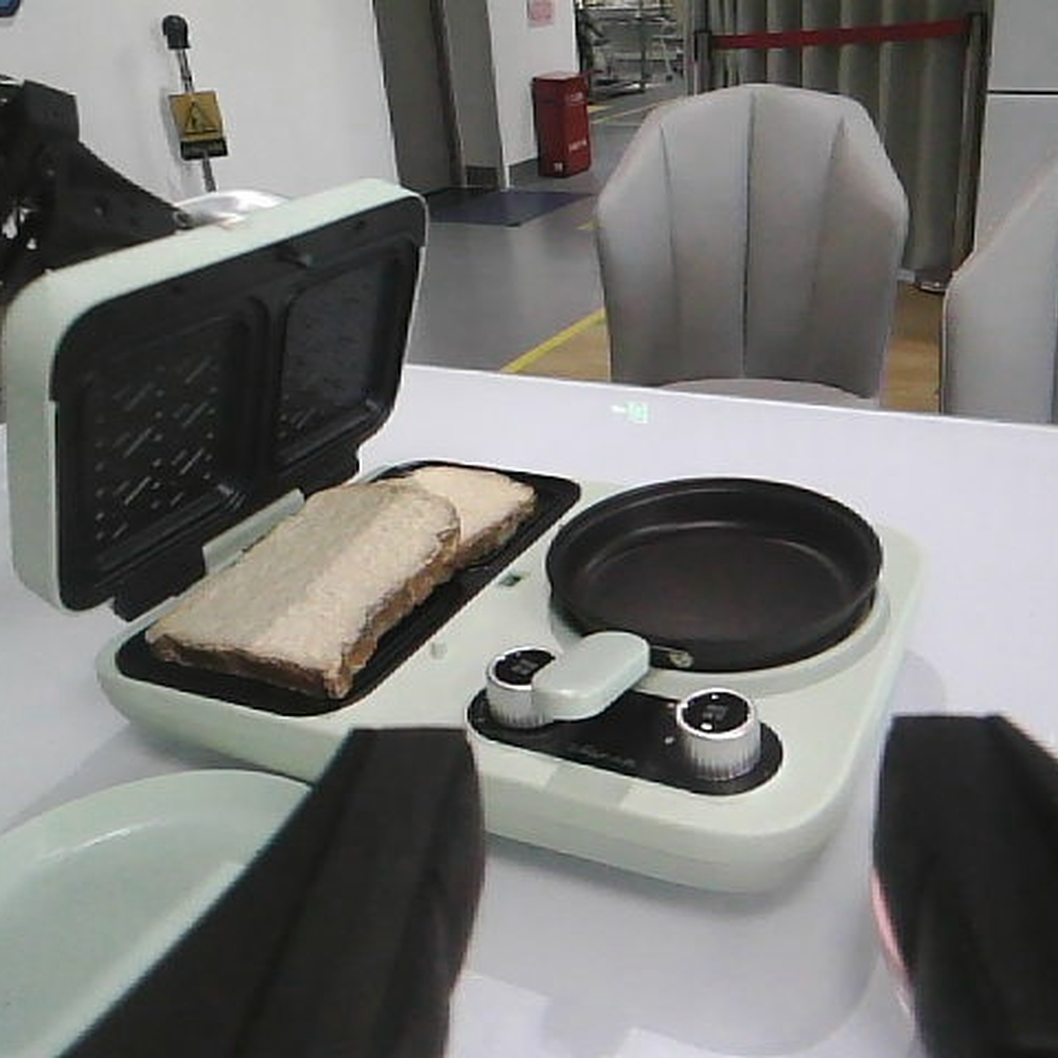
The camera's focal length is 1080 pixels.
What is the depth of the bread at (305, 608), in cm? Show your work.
Real size ≈ 13.3 cm
Opposite edges: (233, 674), (433, 494)
Size in pixels = √((433 − 233)² + (674 − 494)²) = 269 px
Distance = focal length × real size ÷ size in pixels = 1080 × 13.3 ÷ 269 = 53.4 cm
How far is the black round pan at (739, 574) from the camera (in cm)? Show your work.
Real size ≈ 15.6 cm
Opposite edges: (549, 575), (878, 575)
Size in pixels = 878 − 549 = 329 px
Distance = focal length × real size ÷ size in pixels = 1080 × 15.6 ÷ 329 = 51.2 cm
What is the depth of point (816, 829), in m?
0.396
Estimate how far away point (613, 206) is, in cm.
168.7
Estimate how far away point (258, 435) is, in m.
0.513
